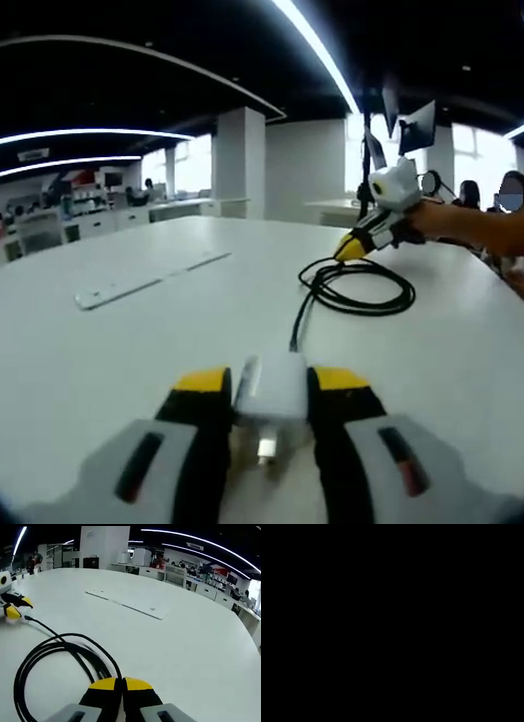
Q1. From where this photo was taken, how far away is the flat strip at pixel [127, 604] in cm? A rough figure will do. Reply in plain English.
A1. About 35 cm from the camera.

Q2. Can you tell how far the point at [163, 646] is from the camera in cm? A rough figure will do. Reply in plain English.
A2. Roughly 21 cm.

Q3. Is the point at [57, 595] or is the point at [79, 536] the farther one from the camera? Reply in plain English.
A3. That would be the point at [79, 536].

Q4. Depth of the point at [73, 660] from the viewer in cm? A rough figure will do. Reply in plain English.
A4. 15 cm from the camera.

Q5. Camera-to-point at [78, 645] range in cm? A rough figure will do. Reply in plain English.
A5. It's roughly 17 cm from the lens.

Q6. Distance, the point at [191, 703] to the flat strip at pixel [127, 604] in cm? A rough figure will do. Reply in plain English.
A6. I'd say 31 cm.

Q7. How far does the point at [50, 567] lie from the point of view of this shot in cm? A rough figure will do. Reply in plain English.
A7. 470 cm, roughly.

